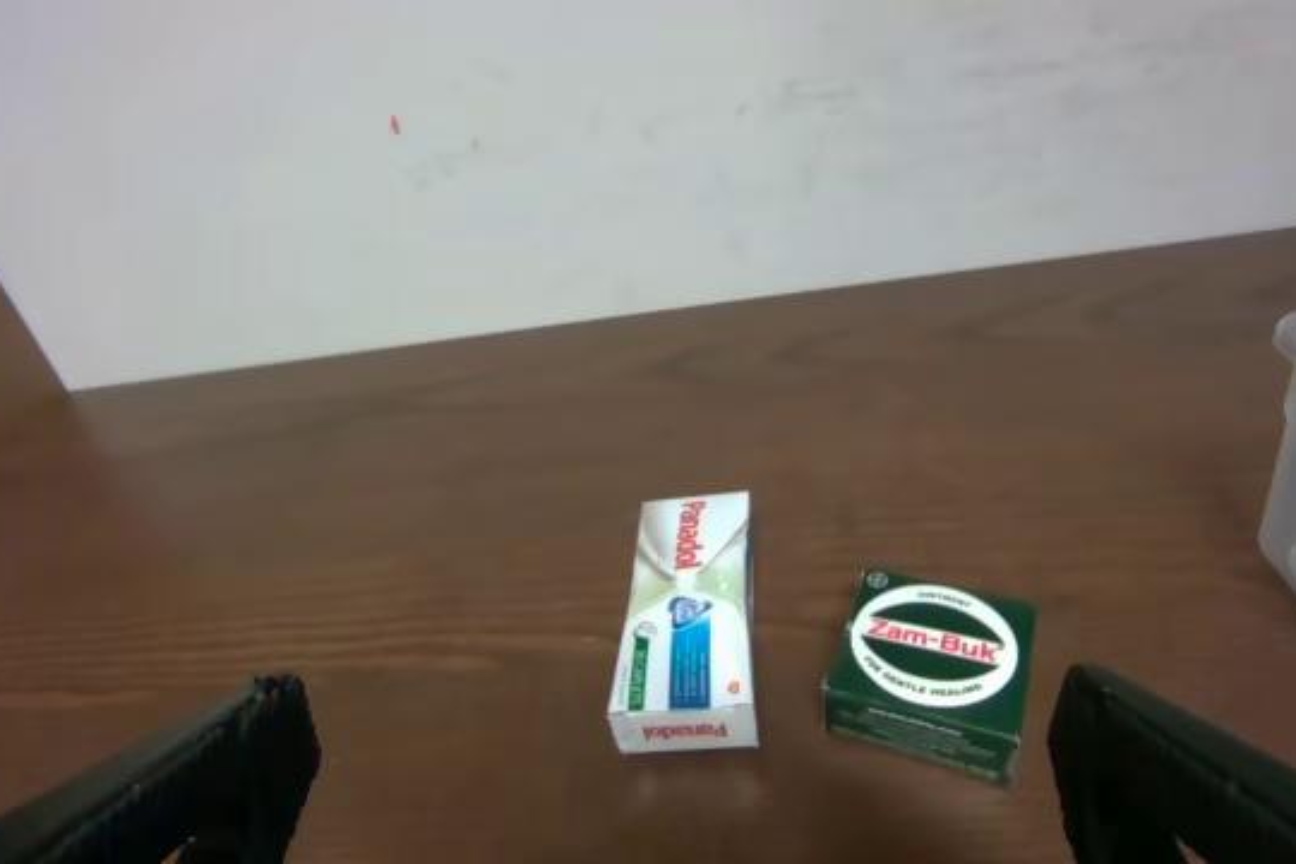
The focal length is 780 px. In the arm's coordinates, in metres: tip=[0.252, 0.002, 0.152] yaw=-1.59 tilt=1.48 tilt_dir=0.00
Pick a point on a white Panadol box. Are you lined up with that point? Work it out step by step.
White Panadol box: pixel (682, 697)
Where the gripper would land if lowered vertically: below the picture
Error right in the picture ≈ -0.010 m
Error up in the picture ≈ 0.118 m
Picture right, in the arm's axes = (cos(yaw), sin(yaw)) = (cos(-1.59), sin(-1.59)) = (-0.019, -1.000)
Picture up, in the arm's axes = (-sin(yaw), cos(yaw)) = (1.000, -0.019)
Move = error right × picture right + error up × picture up = -0.010 × (-0.019, -1.000) + 0.118 × (1.000, -0.019) = (0.118, 0.008) m
Goal = tip + move = (0.252, 0.002) + (0.118, 0.008) = (0.370, 0.010) m
Length of the move = √(0.118² + 0.008²) = 0.118 m
Lined up (within 0.02 m)? 0.118 ≥ 0.02, so no
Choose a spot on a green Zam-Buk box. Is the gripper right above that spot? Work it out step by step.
Green Zam-Buk box: pixel (932, 668)
Where the gripper would land if lowered vertically: below the picture
Error right in the picture ≈ 0.075 m
Error up in the picture ≈ 0.119 m
Picture right, in the arm's axes = (cos(yaw), sin(yaw)) = (cos(-1.59), sin(-1.59)) = (-0.019, -1.000)
Picture up, in the arm's axes = (-sin(yaw), cos(yaw)) = (1.000, -0.019)
Move = error right × picture right + error up × picture up = 0.075 × (-0.019, -1.000) + 0.119 × (1.000, -0.019) = (0.118, -0.077) m
Goal = tip + move = (0.252, 0.002) + (0.118, -0.077) = (0.370, -0.075) m
Length of the move = √(0.118² + (-0.077)²) = 0.141 m
Lined up (within 0.02 m)? 0.141 ≥ 0.02, so no
